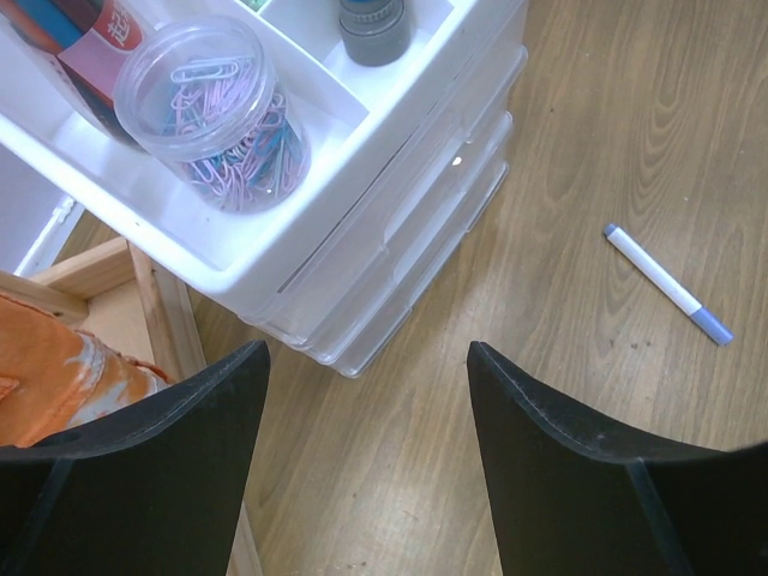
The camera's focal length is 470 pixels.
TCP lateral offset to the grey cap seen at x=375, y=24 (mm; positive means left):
-1
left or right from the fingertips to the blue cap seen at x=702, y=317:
right
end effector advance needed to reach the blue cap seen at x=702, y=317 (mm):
131
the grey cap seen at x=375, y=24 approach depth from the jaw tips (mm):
143
